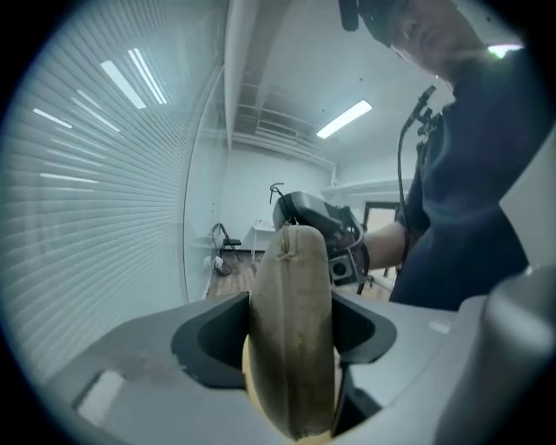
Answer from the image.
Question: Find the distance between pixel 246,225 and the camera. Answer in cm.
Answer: Its depth is about 300.2 centimetres.

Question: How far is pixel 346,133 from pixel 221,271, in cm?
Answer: Around 388.1 centimetres, point to point.

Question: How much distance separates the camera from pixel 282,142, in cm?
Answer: Approximately 263.7 centimetres.

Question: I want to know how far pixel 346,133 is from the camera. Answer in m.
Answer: It's roughly 2.549 metres from the lens.

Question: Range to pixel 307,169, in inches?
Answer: It's about 134.2 inches away.

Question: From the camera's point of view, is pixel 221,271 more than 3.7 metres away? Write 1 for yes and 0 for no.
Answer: 0

